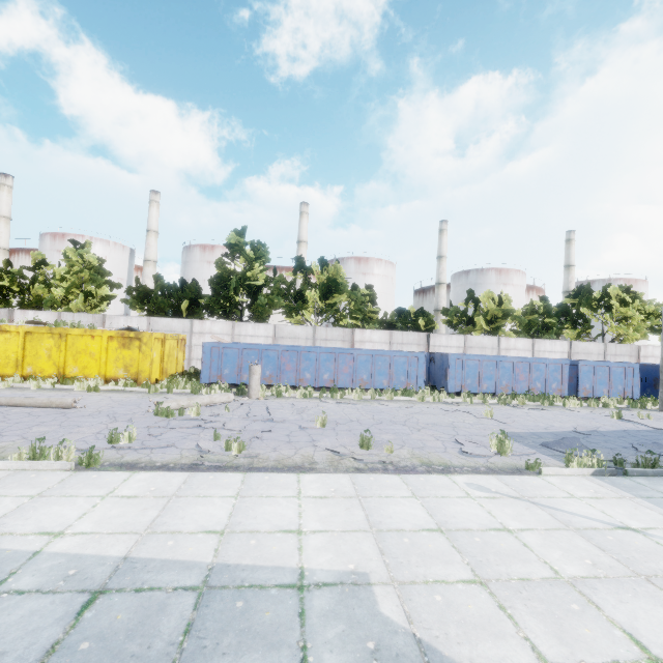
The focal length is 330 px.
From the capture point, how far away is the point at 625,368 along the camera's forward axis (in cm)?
1928

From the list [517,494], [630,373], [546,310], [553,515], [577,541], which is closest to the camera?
[577,541]

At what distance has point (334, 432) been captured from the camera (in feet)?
31.3

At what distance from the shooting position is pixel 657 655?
9.46ft

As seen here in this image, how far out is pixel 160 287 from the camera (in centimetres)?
2770

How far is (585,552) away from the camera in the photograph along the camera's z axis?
4336 millimetres

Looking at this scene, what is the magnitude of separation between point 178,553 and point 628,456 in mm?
10746

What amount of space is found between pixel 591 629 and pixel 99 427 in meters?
10.4

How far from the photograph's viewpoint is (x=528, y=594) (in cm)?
354

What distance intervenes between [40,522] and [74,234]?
60844 mm

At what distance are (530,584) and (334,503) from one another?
2.71 metres

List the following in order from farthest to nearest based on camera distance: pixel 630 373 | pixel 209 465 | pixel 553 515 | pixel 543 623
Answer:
pixel 630 373 > pixel 209 465 > pixel 553 515 > pixel 543 623

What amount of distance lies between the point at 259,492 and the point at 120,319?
2227 cm

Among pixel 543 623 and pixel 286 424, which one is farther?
pixel 286 424

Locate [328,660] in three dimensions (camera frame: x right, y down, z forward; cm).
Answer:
(-2, 266, 268)

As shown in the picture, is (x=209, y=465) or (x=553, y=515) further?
(x=209, y=465)

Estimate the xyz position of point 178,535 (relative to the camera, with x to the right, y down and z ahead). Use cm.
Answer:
(-196, 262, 426)

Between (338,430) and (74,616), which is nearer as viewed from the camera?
(74,616)

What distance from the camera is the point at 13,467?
5934mm

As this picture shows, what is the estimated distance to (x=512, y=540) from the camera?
179 inches

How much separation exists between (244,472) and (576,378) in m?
20.1

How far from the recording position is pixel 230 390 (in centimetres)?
1555

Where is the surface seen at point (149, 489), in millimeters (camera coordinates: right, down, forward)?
(-2999, 2606, 5469)
